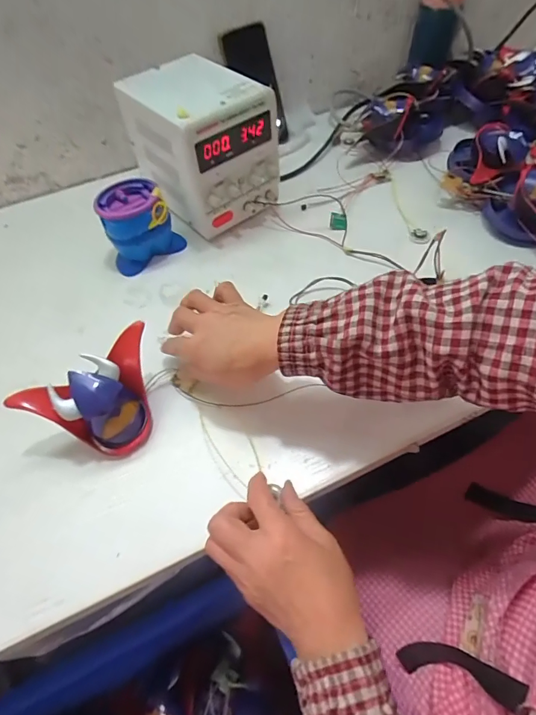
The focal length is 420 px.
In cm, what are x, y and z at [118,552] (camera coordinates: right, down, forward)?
(-12.4, 16.2, 34.8)

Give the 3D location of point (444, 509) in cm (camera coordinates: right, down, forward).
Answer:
(25.4, 21.7, 60.1)

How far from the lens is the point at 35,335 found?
0.491 metres

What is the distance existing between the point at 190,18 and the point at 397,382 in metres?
0.557

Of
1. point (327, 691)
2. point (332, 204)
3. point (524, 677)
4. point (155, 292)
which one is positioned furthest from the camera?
point (332, 204)

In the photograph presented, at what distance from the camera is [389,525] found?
59.9cm

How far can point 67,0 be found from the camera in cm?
49.7

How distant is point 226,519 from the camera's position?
314 mm

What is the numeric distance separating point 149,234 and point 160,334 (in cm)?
13.3

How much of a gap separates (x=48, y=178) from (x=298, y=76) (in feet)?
1.400

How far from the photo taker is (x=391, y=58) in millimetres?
741

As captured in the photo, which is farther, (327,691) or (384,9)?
(384,9)

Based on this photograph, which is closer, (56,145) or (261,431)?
(261,431)

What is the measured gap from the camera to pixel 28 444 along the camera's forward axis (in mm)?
405

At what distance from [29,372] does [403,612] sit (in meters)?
0.482

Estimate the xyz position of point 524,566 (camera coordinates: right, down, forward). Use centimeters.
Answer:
(24.4, 19.9, 39.9)

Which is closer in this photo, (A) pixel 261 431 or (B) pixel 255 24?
(A) pixel 261 431

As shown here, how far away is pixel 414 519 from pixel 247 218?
0.485m

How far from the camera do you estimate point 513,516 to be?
21.45 inches

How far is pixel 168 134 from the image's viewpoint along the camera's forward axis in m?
0.469

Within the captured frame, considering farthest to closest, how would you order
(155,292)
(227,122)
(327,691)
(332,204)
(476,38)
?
(476,38)
(332,204)
(155,292)
(227,122)
(327,691)

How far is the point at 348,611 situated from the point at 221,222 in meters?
0.458

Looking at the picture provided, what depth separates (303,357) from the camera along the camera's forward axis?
12.74 inches
